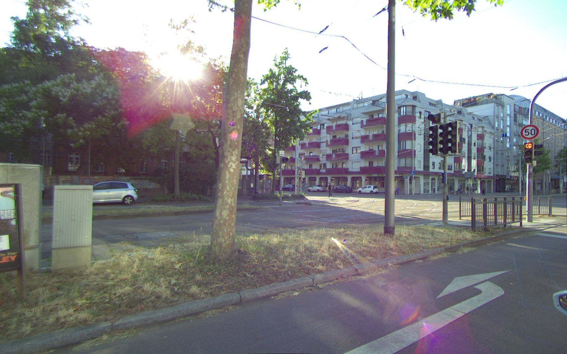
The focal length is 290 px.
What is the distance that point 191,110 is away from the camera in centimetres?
2477

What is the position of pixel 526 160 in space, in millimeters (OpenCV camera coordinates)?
(42497, -3172, 51275)

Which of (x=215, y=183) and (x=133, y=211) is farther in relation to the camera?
(x=133, y=211)

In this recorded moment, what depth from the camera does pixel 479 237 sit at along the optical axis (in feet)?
24.4

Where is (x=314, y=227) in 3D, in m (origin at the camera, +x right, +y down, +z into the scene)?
(0.85, 1.38, 8.64)

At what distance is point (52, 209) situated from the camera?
4093mm

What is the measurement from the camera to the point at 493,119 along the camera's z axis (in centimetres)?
7184

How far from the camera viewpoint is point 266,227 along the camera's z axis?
8.53 metres

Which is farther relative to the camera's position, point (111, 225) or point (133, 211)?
point (133, 211)

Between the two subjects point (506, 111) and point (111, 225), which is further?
point (506, 111)

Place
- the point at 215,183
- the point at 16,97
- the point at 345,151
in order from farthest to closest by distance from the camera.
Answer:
the point at 345,151 → the point at 16,97 → the point at 215,183

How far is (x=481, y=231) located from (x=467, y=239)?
137cm

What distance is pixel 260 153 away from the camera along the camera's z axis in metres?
32.7

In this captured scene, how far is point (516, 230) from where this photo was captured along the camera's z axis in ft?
28.9

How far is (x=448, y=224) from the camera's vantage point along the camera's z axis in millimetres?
9665

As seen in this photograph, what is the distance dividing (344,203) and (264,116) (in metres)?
11.0

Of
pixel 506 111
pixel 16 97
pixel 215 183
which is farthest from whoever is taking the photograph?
pixel 506 111

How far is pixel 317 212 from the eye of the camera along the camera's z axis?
14.1 metres

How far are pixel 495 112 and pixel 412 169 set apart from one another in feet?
142

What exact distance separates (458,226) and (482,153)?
236ft

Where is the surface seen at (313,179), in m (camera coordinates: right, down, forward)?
(6.62, 0.03, 68.91)

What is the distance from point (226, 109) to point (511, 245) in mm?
7203

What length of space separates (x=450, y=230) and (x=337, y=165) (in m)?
52.4
